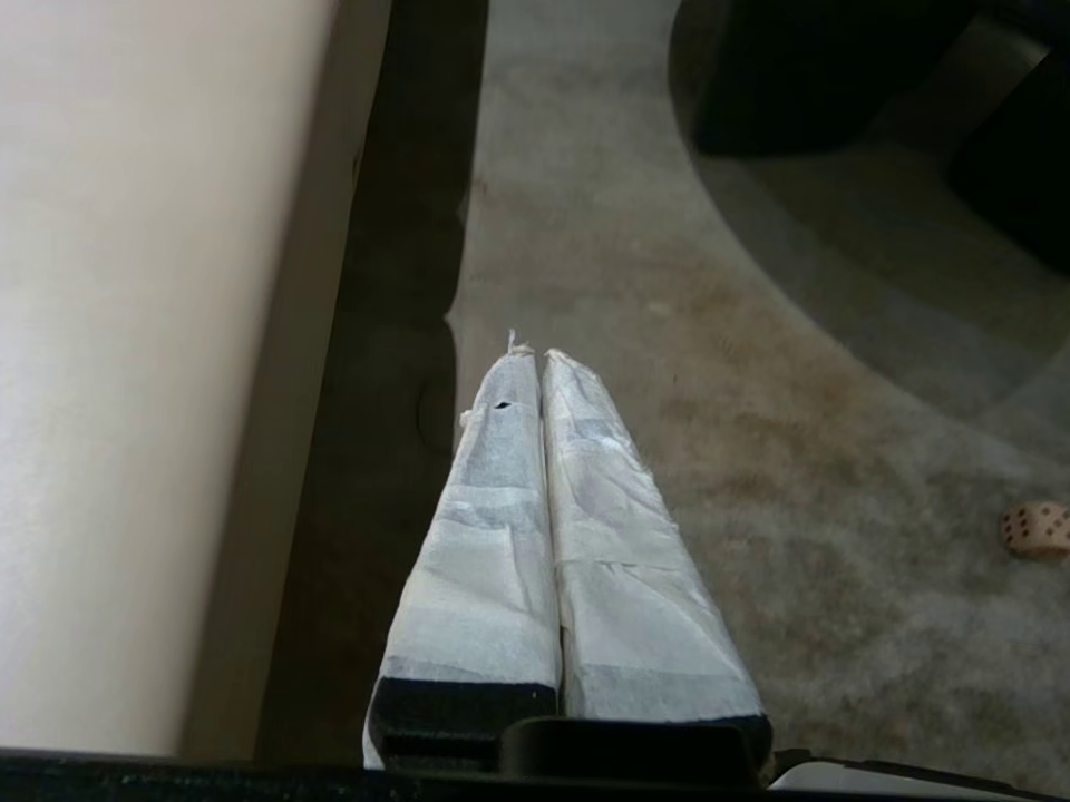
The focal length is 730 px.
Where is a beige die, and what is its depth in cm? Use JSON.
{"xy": [1040, 530], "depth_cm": 74.1}
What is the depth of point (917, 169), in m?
1.016
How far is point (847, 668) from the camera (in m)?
0.707
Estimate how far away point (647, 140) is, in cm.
98.7
